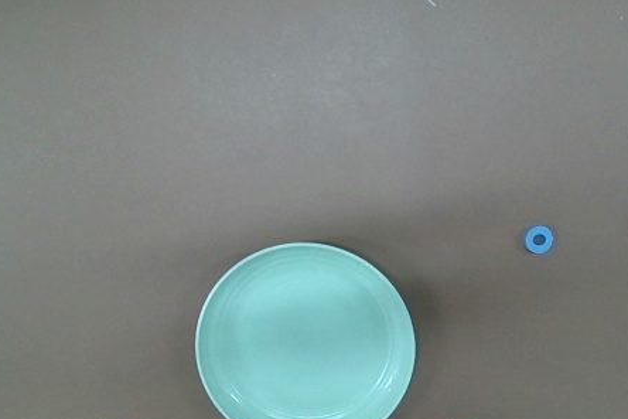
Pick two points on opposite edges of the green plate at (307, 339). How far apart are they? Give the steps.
Real size ≈ 19.7 cm
Edges: (195, 347), (415, 347)
Size in pixels = 415 − 195 = 220 px
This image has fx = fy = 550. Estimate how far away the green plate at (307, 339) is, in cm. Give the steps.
Depth = focal length × real size ÷ size in pixels = 550 × 19.7 ÷ 220 = 49.2 cm
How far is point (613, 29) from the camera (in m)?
0.467
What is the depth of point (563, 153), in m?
0.484
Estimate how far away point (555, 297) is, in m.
0.504
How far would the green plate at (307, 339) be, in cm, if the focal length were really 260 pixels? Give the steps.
Depth = focal length × real size ÷ size in pixels = 260 × 19.7 ÷ 220 = 23.3 cm
